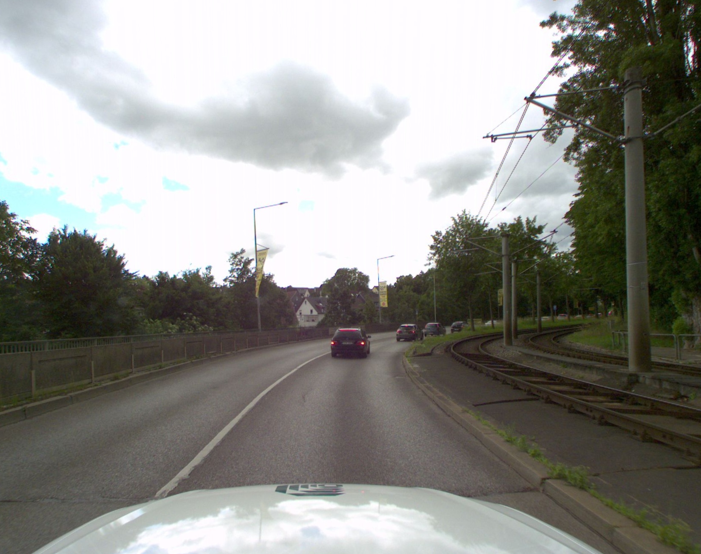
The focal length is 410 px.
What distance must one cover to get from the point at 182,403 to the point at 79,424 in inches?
82.5

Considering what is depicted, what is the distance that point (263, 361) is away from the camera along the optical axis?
17.4m

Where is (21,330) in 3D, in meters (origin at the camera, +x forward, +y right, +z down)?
(20.98, -18.54, 2.86)

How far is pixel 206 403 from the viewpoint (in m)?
7.84

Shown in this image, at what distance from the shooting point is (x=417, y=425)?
6.40 metres

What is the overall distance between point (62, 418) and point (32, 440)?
1.59m

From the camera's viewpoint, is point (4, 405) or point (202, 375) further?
point (202, 375)

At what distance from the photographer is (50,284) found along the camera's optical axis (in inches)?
1021

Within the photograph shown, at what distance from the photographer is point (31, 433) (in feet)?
17.4

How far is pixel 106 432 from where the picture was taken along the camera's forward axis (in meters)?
5.47

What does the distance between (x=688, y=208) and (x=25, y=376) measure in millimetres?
23019

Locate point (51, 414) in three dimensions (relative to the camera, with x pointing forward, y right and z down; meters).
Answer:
(6.50, -5.30, 2.37)

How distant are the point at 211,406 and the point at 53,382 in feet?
11.3

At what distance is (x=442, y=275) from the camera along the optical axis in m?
46.1

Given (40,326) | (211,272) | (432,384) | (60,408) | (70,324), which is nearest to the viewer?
(60,408)

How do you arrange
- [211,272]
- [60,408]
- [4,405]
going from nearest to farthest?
[4,405]
[60,408]
[211,272]

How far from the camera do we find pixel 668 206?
19173 millimetres

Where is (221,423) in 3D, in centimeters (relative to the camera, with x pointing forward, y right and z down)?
(628, -213, 234)

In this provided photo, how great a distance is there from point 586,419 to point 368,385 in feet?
18.8

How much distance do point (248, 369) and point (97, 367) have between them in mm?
5377

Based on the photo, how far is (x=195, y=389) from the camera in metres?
9.49

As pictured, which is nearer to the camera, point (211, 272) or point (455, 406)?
point (455, 406)

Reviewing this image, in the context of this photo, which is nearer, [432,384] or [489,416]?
[489,416]
